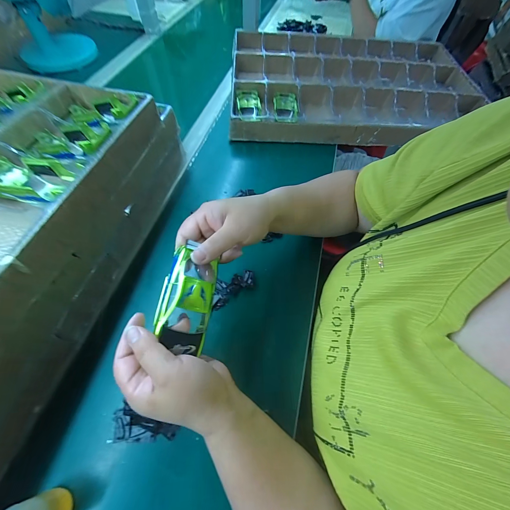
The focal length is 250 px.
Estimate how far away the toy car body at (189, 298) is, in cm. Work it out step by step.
Opposite edges: (199, 243), (172, 353)
Actual size ≈ 12.2 cm
Size in the image = √((199 - 172)² + (353 - 243)²) = 113 px
Distance = focal length × actual size / size in the image = 250 × 12.2 / 113 = 27.0 cm
